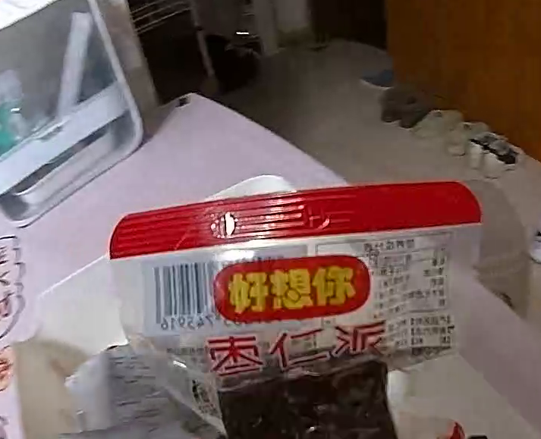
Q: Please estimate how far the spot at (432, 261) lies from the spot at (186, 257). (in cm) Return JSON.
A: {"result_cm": 5.3}
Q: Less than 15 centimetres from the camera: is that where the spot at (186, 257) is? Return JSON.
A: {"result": true}
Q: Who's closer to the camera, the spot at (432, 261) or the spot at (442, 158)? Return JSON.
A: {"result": "spot at (432, 261)"}
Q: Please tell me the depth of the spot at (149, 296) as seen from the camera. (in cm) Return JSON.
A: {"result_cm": 10.1}
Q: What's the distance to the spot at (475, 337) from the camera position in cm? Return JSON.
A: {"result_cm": 31.0}
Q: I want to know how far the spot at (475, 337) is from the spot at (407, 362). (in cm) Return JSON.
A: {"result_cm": 25.2}
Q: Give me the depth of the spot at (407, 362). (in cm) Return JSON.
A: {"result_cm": 9.6}
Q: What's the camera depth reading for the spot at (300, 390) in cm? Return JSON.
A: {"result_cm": 9.5}
